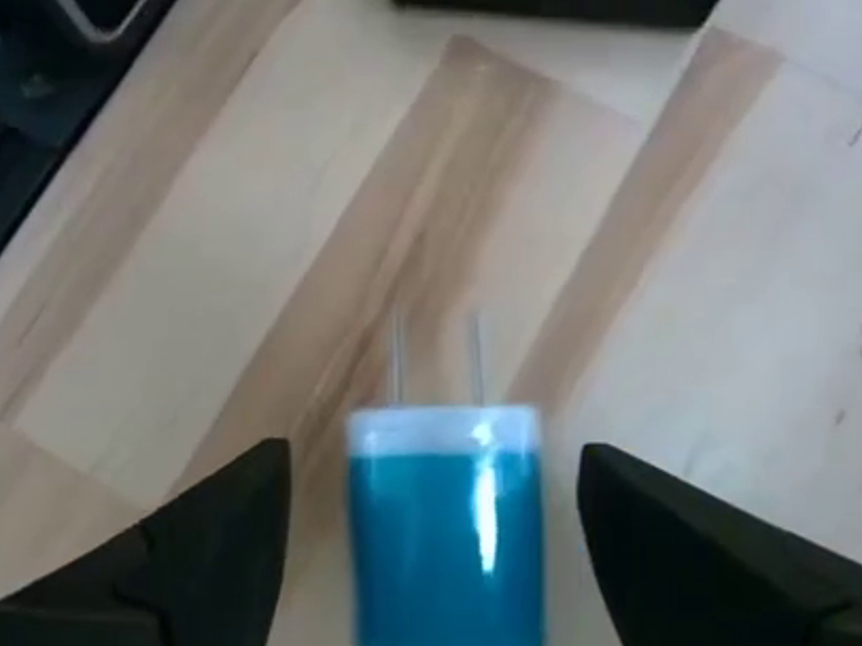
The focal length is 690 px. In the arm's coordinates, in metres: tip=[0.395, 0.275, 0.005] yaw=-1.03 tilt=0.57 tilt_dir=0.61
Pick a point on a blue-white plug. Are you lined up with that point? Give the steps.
Blue-white plug: at (449, 530)
Going straight down, the gripper lands at: (438, 469)
Error right in the picture ≈ 0.001 m
Error up in the picture ≈ -0.010 m
Picture right, in the arm's axes = (cos(yaw), sin(yaw)) = (cos(-1.03), sin(-1.03)) = (0.515, -0.857)
Picture up, in the arm's axes = (-sin(yaw), cos(yaw)) = (0.857, 0.515)
Move = error right × picture right + error up × picture up = 0.001 × (0.515, -0.857) + (-0.010) × (0.857, 0.515) = (-0.008, -0.006) m
New position = tip + move = (0.395, 0.275) + (-0.008, -0.006) = (0.387, 0.269) m
Distance to move = √((-0.008)² + (-0.006)²) = 0.010 m
Lined up (within 0.02 m)? 0.010 < 0.02, so yes
